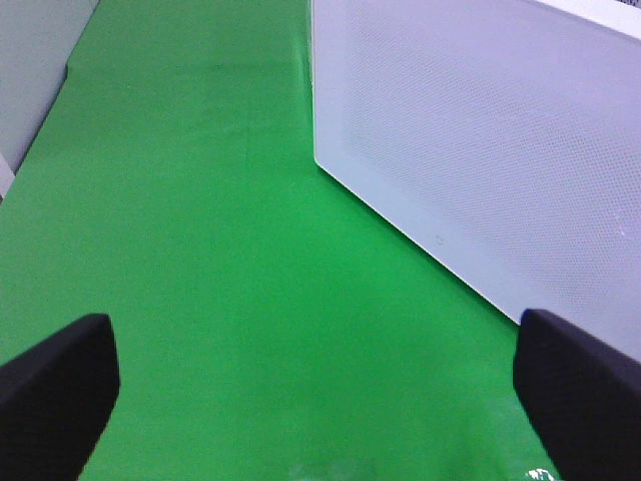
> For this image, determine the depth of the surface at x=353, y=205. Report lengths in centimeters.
about 53.2 centimeters
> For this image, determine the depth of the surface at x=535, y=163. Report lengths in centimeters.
about 32.9 centimeters
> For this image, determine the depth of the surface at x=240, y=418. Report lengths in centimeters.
about 37.7 centimeters
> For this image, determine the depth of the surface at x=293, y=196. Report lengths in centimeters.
about 54.4 centimeters
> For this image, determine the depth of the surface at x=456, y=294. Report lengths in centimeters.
about 44.8 centimeters
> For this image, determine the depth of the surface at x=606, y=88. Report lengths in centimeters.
about 27.0 centimeters
